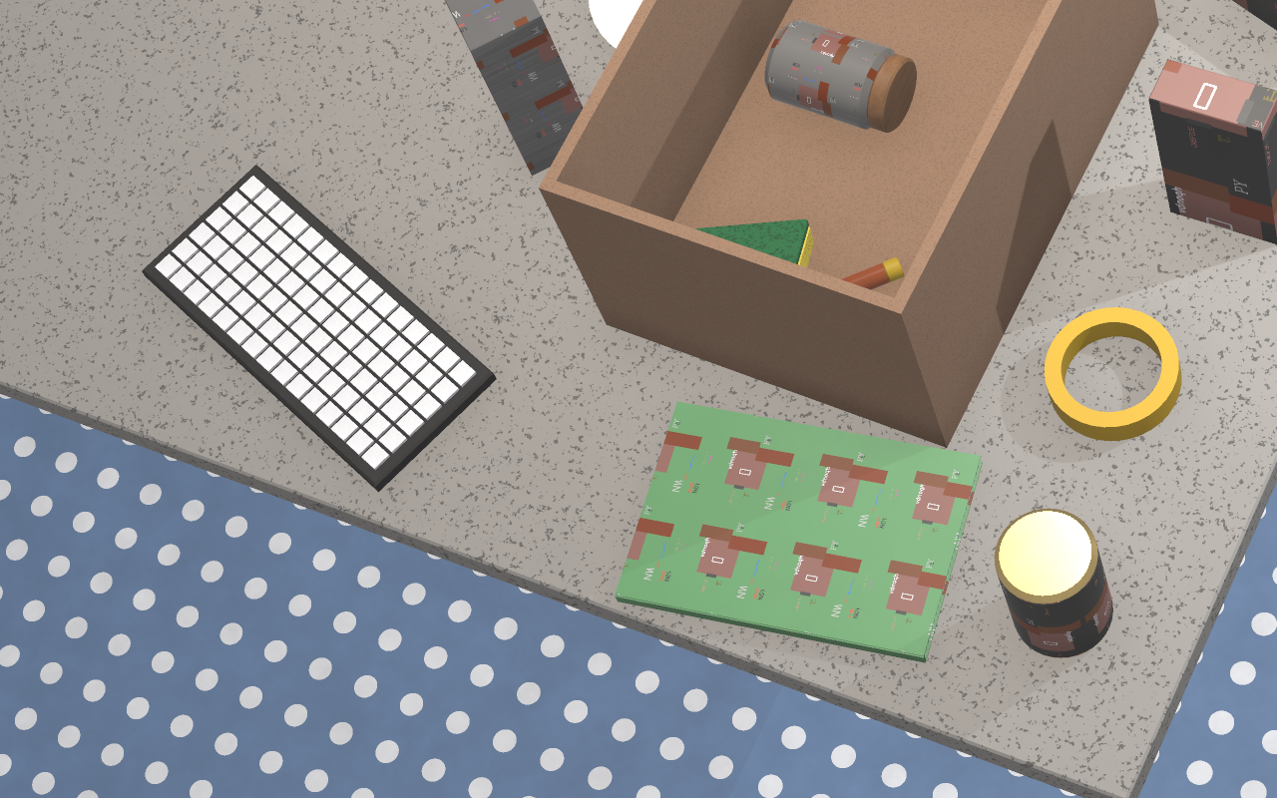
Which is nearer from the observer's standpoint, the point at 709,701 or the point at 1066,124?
the point at 1066,124

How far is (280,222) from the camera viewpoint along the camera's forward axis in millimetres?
2992

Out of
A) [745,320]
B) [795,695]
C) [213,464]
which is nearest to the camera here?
[745,320]

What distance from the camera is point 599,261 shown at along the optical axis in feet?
9.14

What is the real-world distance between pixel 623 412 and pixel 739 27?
32.5cm

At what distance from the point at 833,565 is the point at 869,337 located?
0.631 ft

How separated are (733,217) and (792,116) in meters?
0.10

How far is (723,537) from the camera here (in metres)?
2.78

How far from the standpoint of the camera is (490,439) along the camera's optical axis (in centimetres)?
287.7

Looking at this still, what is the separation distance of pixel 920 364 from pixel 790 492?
0.18 metres

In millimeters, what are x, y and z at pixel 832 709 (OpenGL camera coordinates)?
(190, -304, -3582)

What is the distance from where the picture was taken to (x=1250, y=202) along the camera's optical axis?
2758 millimetres

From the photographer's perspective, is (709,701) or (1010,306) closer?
(1010,306)

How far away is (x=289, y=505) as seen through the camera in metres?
3.82

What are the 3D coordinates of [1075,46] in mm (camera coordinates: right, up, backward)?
(328, 264, -2744)

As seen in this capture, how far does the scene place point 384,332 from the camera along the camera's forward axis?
2.92m

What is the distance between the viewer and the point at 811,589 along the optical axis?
2746 mm
